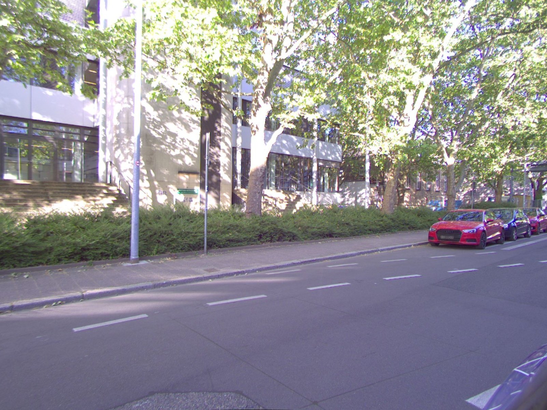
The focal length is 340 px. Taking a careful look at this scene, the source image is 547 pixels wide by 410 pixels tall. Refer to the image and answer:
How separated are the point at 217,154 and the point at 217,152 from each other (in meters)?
0.07

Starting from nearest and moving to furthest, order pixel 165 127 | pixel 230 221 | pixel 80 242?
pixel 80 242, pixel 230 221, pixel 165 127

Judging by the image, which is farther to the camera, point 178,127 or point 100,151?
point 178,127

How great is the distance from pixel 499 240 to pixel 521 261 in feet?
18.9

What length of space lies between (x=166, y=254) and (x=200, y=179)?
33.6ft

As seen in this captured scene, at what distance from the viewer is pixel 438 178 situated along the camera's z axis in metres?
58.1

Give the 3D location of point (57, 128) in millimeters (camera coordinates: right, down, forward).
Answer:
(-14441, -4932, 21738)

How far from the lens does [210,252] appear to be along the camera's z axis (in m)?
9.40

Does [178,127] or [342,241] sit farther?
[178,127]

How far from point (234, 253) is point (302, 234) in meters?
3.74

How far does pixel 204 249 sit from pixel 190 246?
0.41 m

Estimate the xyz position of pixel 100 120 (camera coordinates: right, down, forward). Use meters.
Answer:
(-8.24, -3.89, 15.67)

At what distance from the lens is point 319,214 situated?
14.7 metres

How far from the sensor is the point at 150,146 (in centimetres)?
1638

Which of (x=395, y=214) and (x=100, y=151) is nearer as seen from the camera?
(x=100, y=151)

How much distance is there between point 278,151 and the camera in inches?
1143

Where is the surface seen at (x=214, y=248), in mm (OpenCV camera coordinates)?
(-1680, 1180, 9565)

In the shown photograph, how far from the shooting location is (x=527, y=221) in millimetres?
16989

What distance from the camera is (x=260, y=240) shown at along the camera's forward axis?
10.9 m

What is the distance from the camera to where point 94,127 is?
19134 mm

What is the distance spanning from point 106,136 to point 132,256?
11562 millimetres

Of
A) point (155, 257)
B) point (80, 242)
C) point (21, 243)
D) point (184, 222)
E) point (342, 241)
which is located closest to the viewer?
point (21, 243)

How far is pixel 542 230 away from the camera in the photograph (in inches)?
852
